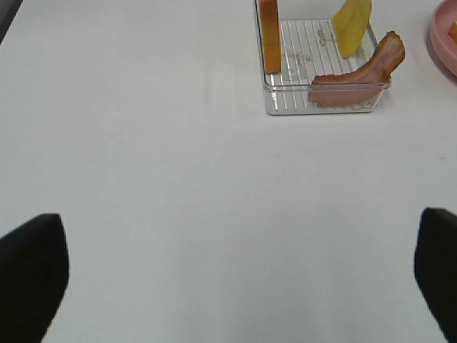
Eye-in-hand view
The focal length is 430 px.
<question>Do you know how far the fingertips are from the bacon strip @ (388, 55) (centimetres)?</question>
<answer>About 37.9 cm straight-line.</answer>
